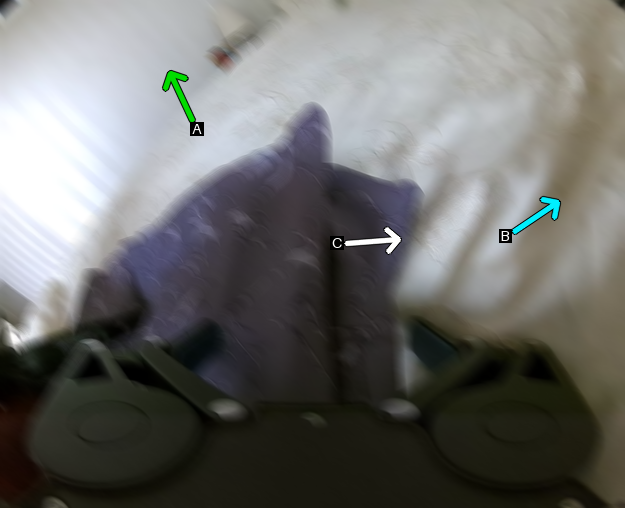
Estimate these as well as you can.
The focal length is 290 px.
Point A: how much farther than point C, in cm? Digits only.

117.4

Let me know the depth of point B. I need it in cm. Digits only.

10.9

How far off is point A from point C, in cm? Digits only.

185.7

